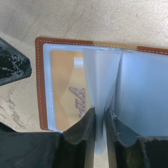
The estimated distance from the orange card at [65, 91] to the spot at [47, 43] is 2.0 inches.
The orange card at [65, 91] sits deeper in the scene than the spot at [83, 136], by 3.2 inches.
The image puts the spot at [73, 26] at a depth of 5.6 inches.
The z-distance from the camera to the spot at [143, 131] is 5.4 inches.
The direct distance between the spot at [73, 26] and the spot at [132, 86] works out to 3.0 inches.
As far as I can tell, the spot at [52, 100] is 6.6 inches from the camera.
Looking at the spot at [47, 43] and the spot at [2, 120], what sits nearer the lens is the spot at [47, 43].
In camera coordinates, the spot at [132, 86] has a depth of 5.2 inches.
